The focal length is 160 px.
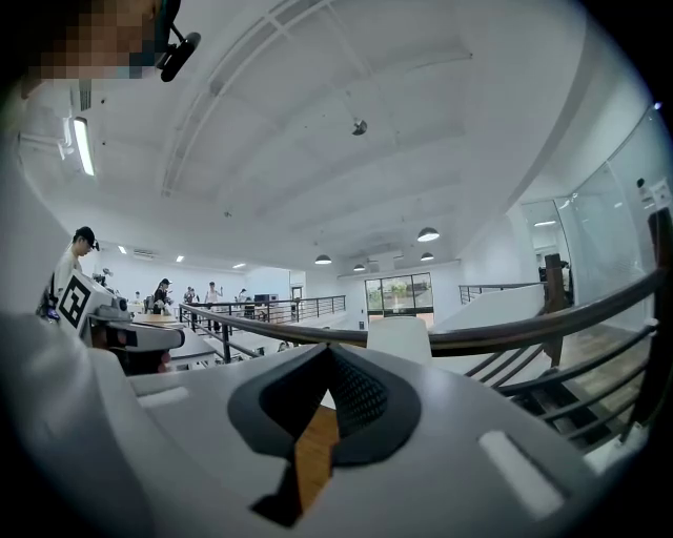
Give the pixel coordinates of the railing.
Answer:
[505, 327]

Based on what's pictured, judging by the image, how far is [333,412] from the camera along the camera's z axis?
449 mm

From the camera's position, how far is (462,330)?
376 mm
